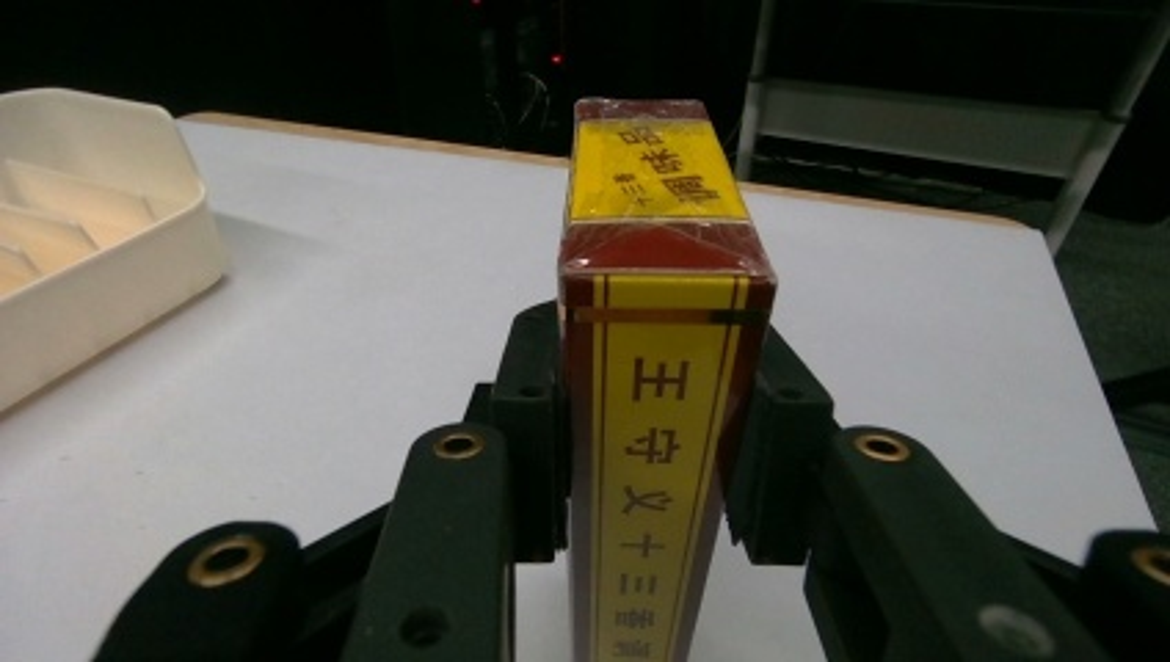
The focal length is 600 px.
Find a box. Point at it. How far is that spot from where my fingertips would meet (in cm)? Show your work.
Where the fingertips would meet: at (631, 365), depth ≈ 11.2 cm
Box: at (669, 279), depth ≈ 7.2 cm
Forward = object depth - fingertip depth = 7.2 - 11.2 = -4.0 cm
Right of the fingertips ≈ 0.1 cm
Down from the fingertips ≈ -1.3 cm
Total distance = √(forward² + right² + down²) = √((-4.0)² + 0.1² + (-1.3)²) = 4.2 cm
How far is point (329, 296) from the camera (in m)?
0.331
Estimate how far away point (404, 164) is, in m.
0.470
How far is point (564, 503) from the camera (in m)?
0.084
